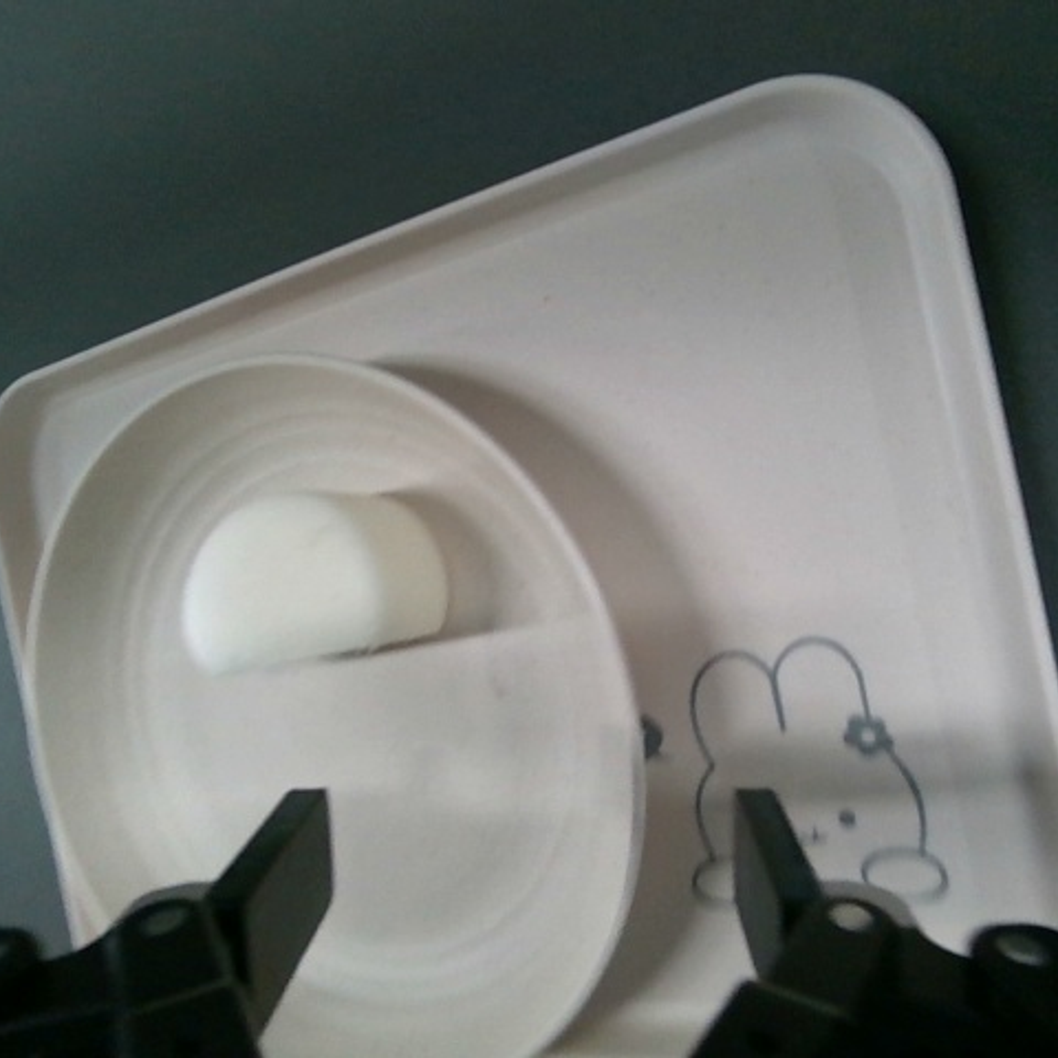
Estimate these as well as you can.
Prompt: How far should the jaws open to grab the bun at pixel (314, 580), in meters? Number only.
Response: 0.038

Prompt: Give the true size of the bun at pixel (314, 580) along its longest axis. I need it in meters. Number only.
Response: 0.062

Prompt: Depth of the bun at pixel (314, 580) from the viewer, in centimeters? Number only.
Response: 19.7

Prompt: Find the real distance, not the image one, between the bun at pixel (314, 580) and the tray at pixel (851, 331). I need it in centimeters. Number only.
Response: 13.3

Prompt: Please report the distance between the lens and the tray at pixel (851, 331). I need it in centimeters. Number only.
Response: 18.4

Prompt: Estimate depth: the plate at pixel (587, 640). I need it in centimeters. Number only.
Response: 21.2

